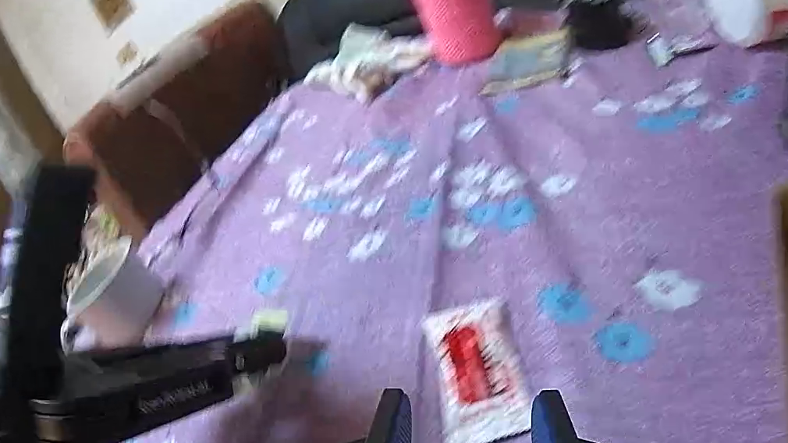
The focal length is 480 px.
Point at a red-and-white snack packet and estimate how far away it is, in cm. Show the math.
Position in the image: (472, 346)
Edges: (441, 385), (520, 364)
Size in pixels = √((520 - 441)² + (385 - 364)²) = 82 px
Actual size ≈ 3.6 cm
Distance from the camera = focal length × actual size / size in pixels = 480 × 3.6 / 82 = 21.1 cm
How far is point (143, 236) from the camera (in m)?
1.225
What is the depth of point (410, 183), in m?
0.343
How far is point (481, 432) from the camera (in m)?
0.190
